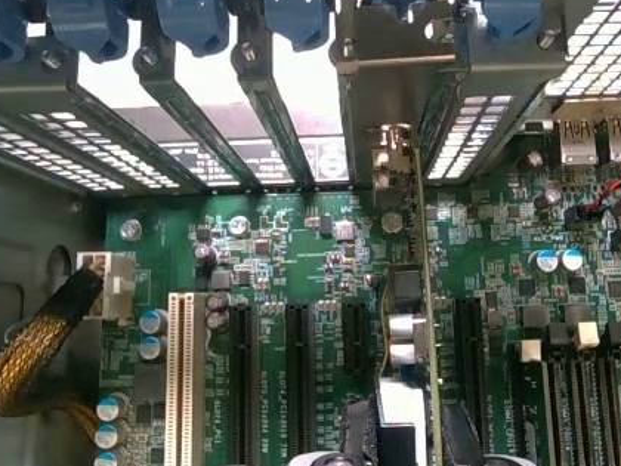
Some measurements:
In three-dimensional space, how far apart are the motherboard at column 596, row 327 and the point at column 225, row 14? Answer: 15.7 cm
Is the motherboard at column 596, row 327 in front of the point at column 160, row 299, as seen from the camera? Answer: Yes
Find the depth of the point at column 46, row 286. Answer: 20.4 cm
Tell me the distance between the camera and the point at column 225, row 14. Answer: 11.2 cm
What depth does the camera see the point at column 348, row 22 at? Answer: 11.5 cm
